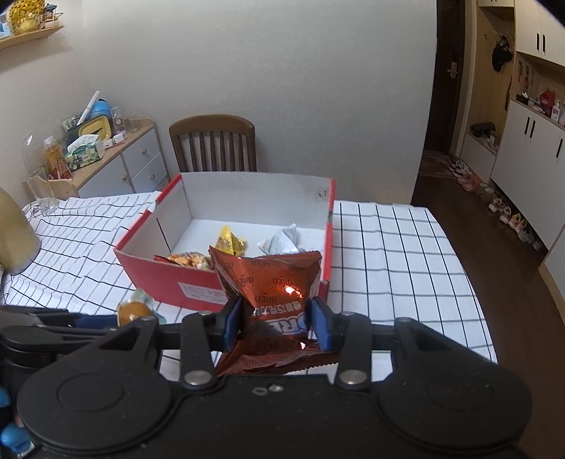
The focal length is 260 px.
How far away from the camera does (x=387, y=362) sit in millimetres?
277

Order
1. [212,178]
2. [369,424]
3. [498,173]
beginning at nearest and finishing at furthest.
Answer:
[369,424] < [212,178] < [498,173]

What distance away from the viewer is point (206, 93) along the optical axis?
0.98m

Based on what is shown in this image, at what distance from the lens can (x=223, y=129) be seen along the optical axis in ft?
3.38

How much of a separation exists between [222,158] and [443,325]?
3.595 feet

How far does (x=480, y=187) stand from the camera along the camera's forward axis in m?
1.84

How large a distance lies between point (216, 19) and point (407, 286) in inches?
44.17

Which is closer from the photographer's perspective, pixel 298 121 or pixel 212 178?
pixel 212 178

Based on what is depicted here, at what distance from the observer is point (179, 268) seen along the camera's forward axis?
275 millimetres

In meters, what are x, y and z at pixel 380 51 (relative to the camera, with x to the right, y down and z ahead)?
(0.414, -0.754, 0.784)

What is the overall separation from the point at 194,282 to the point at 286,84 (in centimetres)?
95.2

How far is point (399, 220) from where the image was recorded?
47.9 cm

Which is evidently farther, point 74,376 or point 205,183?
point 205,183

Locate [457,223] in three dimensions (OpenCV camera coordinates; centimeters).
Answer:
(133.7, -12.7, 161.1)

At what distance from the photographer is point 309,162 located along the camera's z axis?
117.0 cm

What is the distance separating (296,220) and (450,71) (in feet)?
9.12

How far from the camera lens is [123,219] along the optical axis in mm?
528

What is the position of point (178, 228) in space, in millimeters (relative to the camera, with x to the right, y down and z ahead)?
(-180, -22, 458)

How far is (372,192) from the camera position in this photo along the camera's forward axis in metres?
1.24

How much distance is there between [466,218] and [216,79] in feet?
6.33

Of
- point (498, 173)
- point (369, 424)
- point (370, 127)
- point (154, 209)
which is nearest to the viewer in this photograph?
point (369, 424)

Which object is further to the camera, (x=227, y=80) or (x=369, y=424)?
(x=227, y=80)

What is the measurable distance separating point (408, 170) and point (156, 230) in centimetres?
115.8
